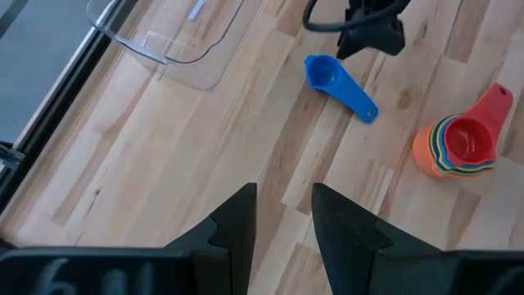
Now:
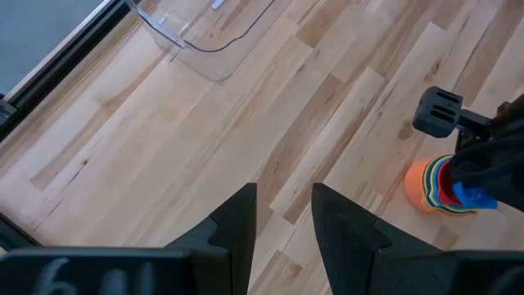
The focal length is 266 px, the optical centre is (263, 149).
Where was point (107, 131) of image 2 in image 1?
[112, 158]
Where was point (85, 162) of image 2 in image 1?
[97, 192]
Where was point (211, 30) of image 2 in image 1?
[193, 41]
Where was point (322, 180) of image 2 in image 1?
[329, 166]
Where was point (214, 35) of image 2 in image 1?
[195, 45]
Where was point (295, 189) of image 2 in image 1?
[303, 180]
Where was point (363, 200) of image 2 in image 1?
[373, 179]
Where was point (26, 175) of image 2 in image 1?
[46, 215]
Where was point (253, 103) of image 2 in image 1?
[246, 104]
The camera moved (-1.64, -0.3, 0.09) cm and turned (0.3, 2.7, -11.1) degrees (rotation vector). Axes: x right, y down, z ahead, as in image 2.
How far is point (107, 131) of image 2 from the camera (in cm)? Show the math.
Same point in image 1: (112, 158)
Lens distortion: small
Without the rotation = (112, 158) rotated by (-0.3, -2.7, 11.1) degrees = (96, 128)
Disparity in x = 96 - 107 = -11 px
Pixels from centre = 96 - 263 = -167 px
Depth = (focal length × move right - pixels from centre × move ahead) / disparity = (266 × (-1.64) - (-167) × 0.09) / (-11) = (-436.24 - (-15.03)) / (-11) = -421.21 / (-11) = 38.3 cm
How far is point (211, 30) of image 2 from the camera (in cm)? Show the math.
Same point in image 1: (193, 41)
Lens distortion: small
Without the rotation = (193, 41) rotated by (-0.3, -2.7, 11.1) degrees = (202, 29)
Disparity in x = 202 - 211 = -9 px, too small to triangulate
Depth by eye ≈ 42.9 cm
